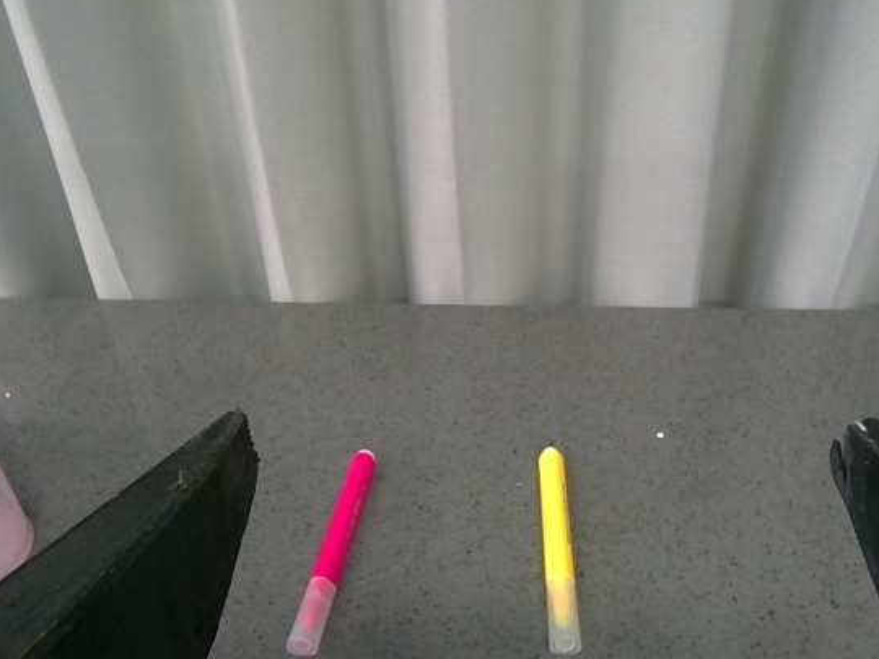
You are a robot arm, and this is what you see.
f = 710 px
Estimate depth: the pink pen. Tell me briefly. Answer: Somewhere near 38 cm.
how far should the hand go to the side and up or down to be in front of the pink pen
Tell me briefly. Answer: Slide 9 cm left and 27 cm down.
